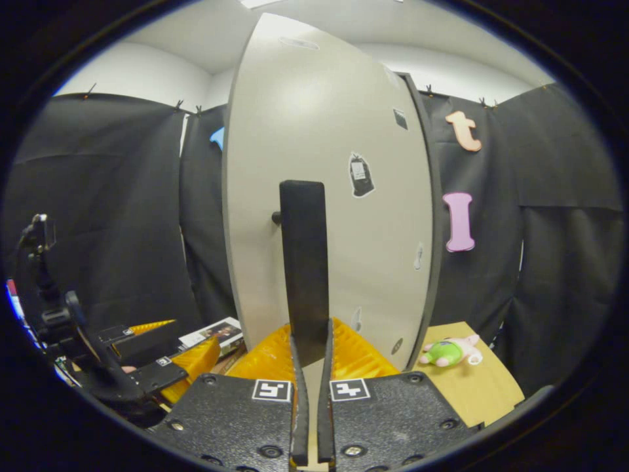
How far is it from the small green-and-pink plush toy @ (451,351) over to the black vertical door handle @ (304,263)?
approx. 67.5 centimetres
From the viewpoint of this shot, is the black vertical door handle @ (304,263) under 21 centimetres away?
yes
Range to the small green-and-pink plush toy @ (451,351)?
approx. 46.1 centimetres
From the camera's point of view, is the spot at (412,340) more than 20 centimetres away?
yes
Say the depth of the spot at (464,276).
approx. 81.3 centimetres
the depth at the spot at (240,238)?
approx. 13.7 centimetres
